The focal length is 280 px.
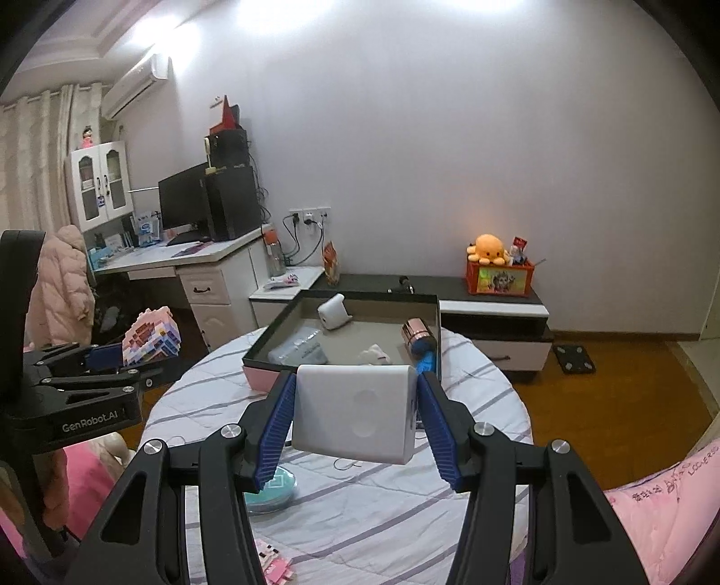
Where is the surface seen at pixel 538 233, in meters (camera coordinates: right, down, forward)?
(0.992, -0.402, 1.221)

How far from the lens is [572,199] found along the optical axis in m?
1.071

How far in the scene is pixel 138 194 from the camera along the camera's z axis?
167.7 cm

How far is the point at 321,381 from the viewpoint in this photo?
0.106 metres

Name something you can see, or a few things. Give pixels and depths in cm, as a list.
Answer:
- white plug adapter (355,414): 9.7 cm

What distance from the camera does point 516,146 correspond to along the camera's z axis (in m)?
1.043

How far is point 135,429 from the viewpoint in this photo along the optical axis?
3.526ft

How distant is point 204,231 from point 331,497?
5.474ft

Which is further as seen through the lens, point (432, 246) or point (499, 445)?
point (432, 246)

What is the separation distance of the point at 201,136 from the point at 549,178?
6.842 feet

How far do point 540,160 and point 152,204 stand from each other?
8.755ft

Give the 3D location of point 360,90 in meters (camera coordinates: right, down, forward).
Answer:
(0.026, -1.100, 1.083)

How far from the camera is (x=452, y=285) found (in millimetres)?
1356

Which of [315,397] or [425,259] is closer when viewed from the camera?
[315,397]

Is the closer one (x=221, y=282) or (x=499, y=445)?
(x=499, y=445)

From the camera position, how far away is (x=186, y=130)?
52.81 inches

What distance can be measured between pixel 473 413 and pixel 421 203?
1216mm

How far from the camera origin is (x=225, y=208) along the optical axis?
119.7cm
